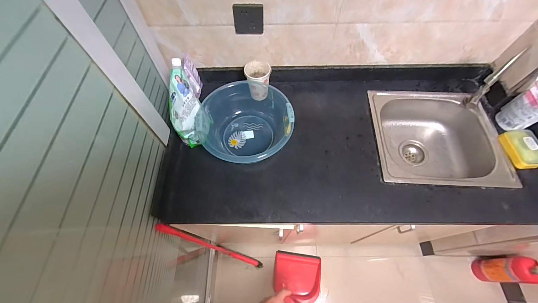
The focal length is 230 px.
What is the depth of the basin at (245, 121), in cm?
73.2
